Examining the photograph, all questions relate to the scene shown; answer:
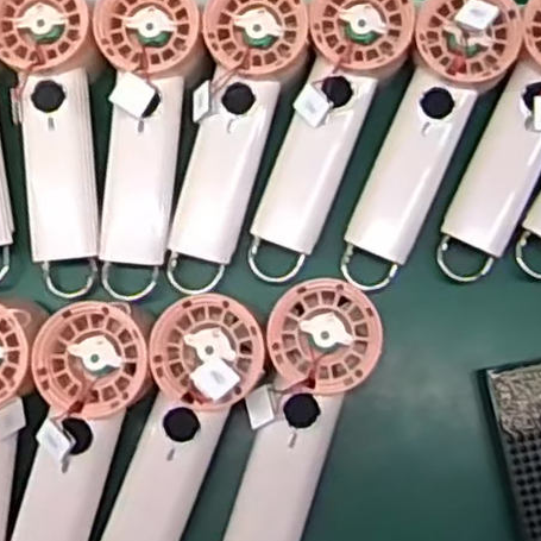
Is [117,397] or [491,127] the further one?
[491,127]

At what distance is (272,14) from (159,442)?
0.262 metres

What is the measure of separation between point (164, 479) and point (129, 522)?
0.032 metres

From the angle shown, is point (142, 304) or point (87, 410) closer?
point (87, 410)

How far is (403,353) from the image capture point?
20.13 inches

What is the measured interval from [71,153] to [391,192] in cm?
19.9

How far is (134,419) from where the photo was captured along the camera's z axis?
47.6 cm

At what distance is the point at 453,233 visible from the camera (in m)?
0.500

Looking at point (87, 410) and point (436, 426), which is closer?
point (87, 410)

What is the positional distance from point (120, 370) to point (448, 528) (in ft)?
0.717

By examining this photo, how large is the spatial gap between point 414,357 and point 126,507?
192 mm

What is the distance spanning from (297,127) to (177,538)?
252 mm

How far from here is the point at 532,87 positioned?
49.2cm

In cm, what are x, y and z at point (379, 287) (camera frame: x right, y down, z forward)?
(6.8, 1.0, 50.8)

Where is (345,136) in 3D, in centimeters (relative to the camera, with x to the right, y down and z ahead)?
(4.5, -8.1, 49.2)

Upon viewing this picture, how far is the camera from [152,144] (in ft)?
1.662

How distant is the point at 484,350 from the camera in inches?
20.03

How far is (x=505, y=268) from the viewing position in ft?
1.672

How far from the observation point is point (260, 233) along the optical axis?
19.91 inches

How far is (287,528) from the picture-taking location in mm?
473

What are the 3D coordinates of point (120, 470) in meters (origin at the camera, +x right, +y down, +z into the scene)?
(-0.085, 0.113, 0.477)
